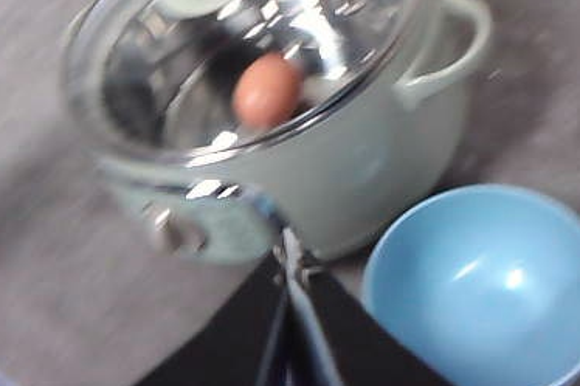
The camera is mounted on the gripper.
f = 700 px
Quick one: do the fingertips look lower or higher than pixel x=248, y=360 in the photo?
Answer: In the photo, the fingertips appear higher than pixel x=248, y=360.
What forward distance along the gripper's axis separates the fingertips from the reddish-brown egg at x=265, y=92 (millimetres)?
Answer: 317 mm ahead.
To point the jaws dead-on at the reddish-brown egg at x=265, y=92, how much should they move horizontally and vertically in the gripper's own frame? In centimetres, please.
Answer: To line the gripper up with the reddish-brown egg at x=265, y=92 in its own frame, it should move 1.6 cm to the left and 6.8 cm down.
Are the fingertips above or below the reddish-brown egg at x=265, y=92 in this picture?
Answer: In the picture, the fingertips are below the reddish-brown egg at x=265, y=92.
